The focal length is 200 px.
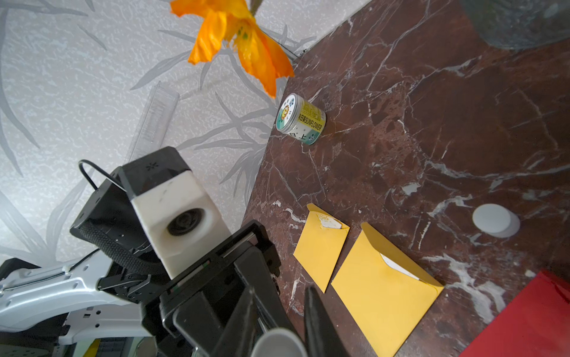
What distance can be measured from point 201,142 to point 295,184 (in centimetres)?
39.7

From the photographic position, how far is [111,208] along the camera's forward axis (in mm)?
160

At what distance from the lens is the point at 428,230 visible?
22.7 centimetres

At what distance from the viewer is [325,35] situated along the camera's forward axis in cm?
59.6

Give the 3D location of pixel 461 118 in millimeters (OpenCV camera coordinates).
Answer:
(210, -66, 229)

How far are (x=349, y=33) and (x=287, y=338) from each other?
0.574 metres

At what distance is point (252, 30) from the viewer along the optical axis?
101mm

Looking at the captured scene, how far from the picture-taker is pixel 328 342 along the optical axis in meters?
0.063

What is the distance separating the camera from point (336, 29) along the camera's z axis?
0.536m

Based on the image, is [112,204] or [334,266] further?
[334,266]

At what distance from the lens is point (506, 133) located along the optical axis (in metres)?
0.193

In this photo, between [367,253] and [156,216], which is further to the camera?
[367,253]

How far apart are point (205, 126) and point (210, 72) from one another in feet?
0.565

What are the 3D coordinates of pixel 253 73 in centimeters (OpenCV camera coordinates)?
(-1.3, -5.3, 10.7)

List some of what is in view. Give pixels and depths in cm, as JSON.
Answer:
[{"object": "yellow envelopes", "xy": [379, 300], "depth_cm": 24.9}]

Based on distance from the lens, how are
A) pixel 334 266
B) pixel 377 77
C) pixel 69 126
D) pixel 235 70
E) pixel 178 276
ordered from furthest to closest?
1. pixel 235 70
2. pixel 69 126
3. pixel 377 77
4. pixel 334 266
5. pixel 178 276

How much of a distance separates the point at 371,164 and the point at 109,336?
501mm

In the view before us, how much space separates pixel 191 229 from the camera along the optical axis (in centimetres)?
11.0
